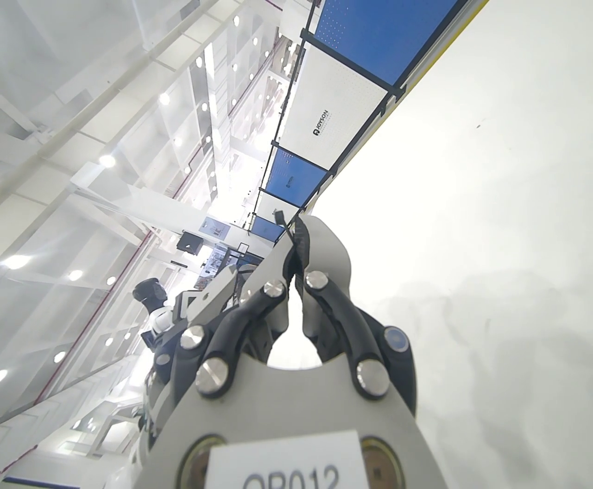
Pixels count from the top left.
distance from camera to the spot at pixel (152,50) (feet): 11
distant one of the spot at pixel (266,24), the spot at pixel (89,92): spot at pixel (266,24)
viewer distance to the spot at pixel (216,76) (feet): 13
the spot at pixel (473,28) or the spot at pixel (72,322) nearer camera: spot at pixel (473,28)
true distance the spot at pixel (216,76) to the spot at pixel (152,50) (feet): 4
